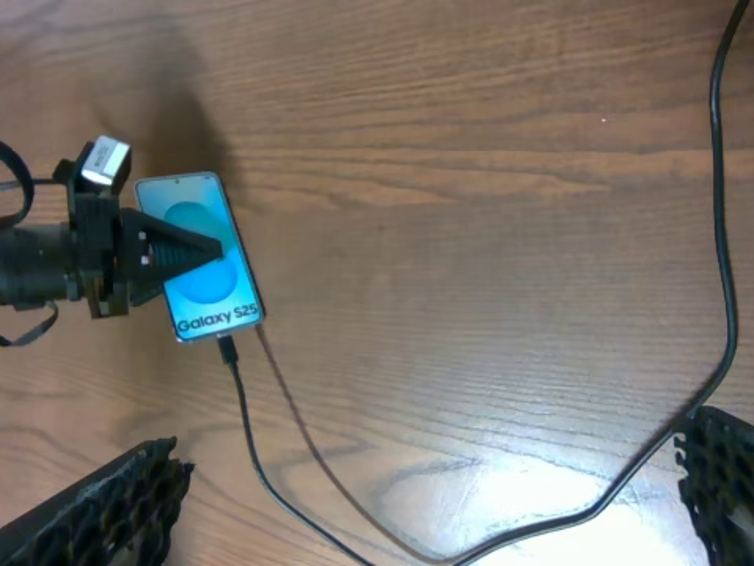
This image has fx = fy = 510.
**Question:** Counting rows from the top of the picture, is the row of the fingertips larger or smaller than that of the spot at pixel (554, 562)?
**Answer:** The row number is smaller for the fingertips.

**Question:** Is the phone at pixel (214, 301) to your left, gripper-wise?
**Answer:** Yep

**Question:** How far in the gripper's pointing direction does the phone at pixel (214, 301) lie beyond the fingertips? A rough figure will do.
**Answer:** 12 inches or so.

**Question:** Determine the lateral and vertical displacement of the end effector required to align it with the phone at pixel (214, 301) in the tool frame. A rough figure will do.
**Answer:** You'd move 6 inches left and 5 inches down.

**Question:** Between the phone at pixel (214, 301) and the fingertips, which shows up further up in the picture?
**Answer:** In the picture, the phone at pixel (214, 301) appears further up.

